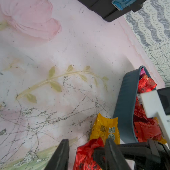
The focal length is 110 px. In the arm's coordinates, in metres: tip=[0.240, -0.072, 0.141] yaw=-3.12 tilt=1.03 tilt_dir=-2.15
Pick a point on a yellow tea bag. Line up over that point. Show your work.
Yellow tea bag: pixel (103, 129)
Where the gripper would land: (34, 134)
Offset right in the image ≈ 0.138 m
Offset up in the image ≈ 0.002 m
Image right, in the arm's axes = (cos(yaw), sin(yaw)) = (cos(-3.12), sin(-3.12)) = (-1.000, -0.022)
Image up, in the arm's axes = (-sin(yaw), cos(yaw)) = (0.022, -1.000)
Move = offset right · image right + offset up · image up = 0.138 · (-1.000, -0.022) + 0.002 · (0.022, -1.000) = (-0.138, -0.005) m
Goal = tip + move = (0.240, -0.072) + (-0.138, -0.005) = (0.102, -0.077) m
Distance to move = √((-0.138)² + (-0.005)²) = 0.138 m
Lined up before the move (within 0.02 m)? 0.138 ≥ 0.02, so no
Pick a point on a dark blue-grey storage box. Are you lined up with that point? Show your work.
Dark blue-grey storage box: pixel (125, 104)
Where the gripper would land: (34, 134)
Offset right in the image ≈ 0.220 m
Offset up in the image ≈ 0.057 m
Image right, in the arm's axes = (cos(yaw), sin(yaw)) = (cos(-3.12), sin(-3.12)) = (-1.000, -0.022)
Image up, in the arm's axes = (-sin(yaw), cos(yaw)) = (0.022, -1.000)
Move = offset right · image right + offset up · image up = 0.220 · (-1.000, -0.022) + 0.057 · (0.022, -1.000) = (-0.219, -0.062) m
Goal = tip + move = (0.240, -0.072) + (-0.219, -0.062) = (0.021, -0.134) m
Distance to move = √((-0.219)² + (-0.062)²) = 0.228 m
Lined up (within 0.02 m)? 0.228 ≥ 0.02, so no
